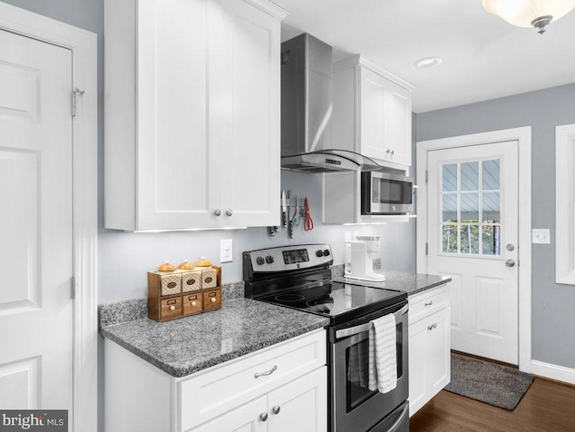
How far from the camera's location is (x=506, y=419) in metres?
2.48

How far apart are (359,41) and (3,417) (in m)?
2.50

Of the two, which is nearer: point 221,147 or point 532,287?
point 221,147

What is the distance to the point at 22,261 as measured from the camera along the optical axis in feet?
4.54

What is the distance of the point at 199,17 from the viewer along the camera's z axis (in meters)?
1.54

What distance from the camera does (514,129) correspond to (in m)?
3.25

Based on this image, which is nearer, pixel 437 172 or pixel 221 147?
pixel 221 147

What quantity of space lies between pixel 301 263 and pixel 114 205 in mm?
1232

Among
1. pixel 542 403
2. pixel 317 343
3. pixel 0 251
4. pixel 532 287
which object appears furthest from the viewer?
pixel 532 287

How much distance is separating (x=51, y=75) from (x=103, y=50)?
0.81ft

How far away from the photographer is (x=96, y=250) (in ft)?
5.06

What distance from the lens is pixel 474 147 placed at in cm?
349

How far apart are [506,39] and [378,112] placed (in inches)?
33.4

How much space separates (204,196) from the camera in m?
1.56

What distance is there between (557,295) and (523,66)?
1.88 m

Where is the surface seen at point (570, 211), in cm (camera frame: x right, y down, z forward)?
(232, -3, 299)

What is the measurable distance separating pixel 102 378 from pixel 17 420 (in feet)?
0.98

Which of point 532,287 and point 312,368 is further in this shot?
point 532,287

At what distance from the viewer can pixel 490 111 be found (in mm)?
3390

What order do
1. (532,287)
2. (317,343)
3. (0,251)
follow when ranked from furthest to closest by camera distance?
(532,287) > (317,343) > (0,251)

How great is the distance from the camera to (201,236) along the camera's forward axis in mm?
1919

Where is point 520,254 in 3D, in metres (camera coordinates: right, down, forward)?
(2.07, 0.34, 3.24)

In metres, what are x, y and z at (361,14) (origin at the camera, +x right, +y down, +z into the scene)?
(0.39, -1.06, 1.93)
